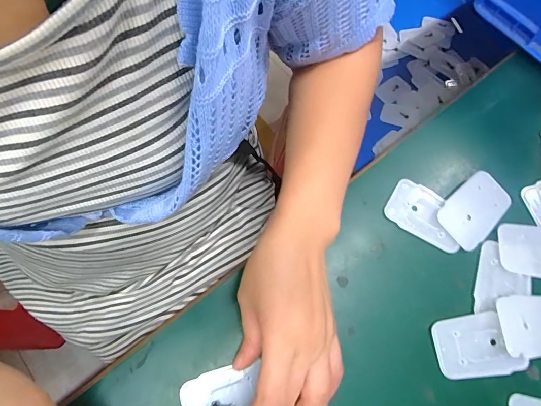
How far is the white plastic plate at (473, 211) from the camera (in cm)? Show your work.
Edge pixels: (449, 234), (501, 186)
Physical size ≈ 6.3 cm
Size in pixels = √((501 - 449)² + (234 - 186)²) = 71 px
Focal length ≈ 330 px
Distance = focal length × physical size / size in pixels = 330 × 6.3 / 71 = 29.3 cm
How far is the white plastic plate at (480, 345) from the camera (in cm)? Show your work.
Edge pixels: (437, 360), (529, 360)
Physical size ≈ 7.2 cm
Size in pixels = 529 - 437 = 92 px
Distance = focal length × physical size / size in pixels = 330 × 7.2 / 92 = 25.8 cm
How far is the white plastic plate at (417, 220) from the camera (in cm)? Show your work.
Edge pixels: (384, 206), (460, 248)
Physical size ≈ 7.7 cm
Size in pixels = √((460 - 384)² + (248 - 206)²) = 87 px
Distance = focal length × physical size / size in pixels = 330 × 7.7 / 87 = 29.2 cm
